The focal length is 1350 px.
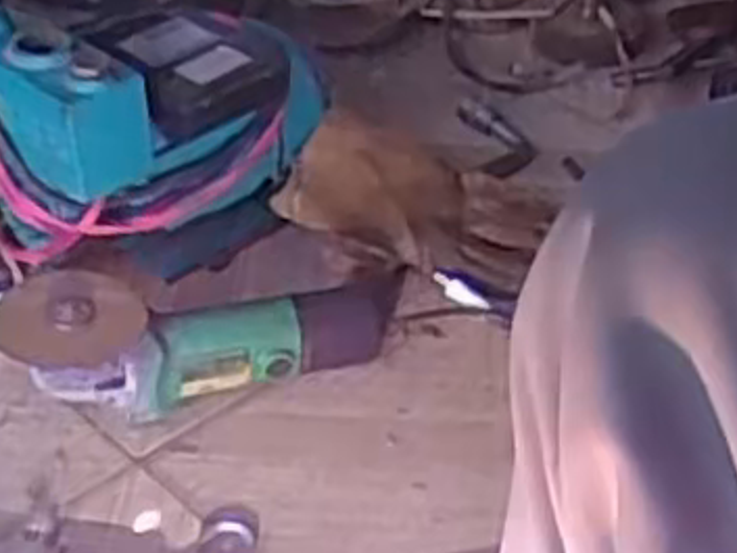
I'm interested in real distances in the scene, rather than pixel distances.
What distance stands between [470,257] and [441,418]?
0.515 feet

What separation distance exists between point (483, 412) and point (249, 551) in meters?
0.210

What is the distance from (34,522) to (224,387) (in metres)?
0.156

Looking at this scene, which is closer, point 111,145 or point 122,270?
point 111,145

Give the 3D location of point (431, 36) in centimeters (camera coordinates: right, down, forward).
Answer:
(6.5, -24.9, 140.8)

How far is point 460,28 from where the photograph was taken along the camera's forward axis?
141.3 centimetres

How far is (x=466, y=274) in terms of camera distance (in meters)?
1.063

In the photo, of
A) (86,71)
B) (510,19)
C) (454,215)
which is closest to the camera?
(86,71)

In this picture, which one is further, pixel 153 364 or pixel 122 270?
pixel 122 270

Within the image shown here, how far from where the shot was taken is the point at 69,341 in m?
0.892

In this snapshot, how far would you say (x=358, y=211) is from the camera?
1.073 m

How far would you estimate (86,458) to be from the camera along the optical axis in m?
0.924

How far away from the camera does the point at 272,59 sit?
1.064 meters

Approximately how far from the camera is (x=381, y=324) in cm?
100.9

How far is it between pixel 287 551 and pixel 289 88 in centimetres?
39.7

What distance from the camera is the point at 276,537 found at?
87.5cm

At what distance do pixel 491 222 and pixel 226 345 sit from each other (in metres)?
0.277

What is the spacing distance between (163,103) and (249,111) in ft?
0.271

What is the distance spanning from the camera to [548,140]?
50.17 inches

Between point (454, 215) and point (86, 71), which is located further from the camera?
point (454, 215)

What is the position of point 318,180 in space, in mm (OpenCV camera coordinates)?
(-40, -77, 1087)

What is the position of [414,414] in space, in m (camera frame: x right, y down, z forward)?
(0.033, 0.100, 0.977)

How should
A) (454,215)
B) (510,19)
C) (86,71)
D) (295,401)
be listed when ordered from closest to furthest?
(86,71)
(295,401)
(454,215)
(510,19)
